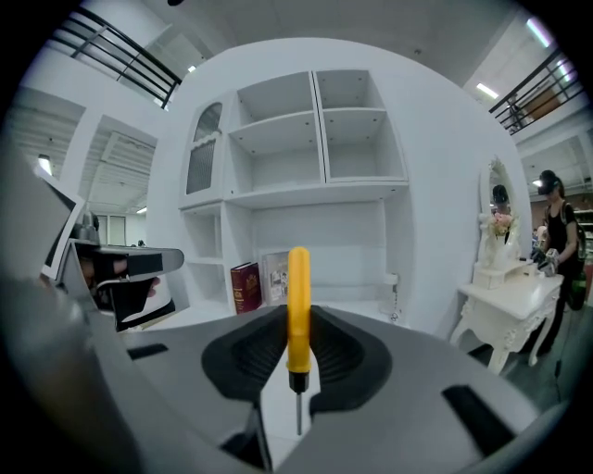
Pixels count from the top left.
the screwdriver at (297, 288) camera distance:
4.3 inches.
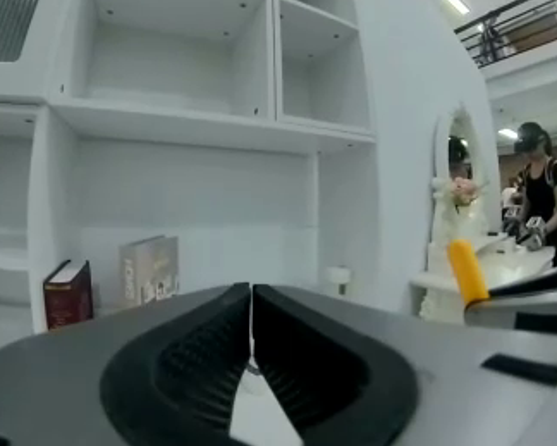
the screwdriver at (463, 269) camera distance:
6.9 inches.
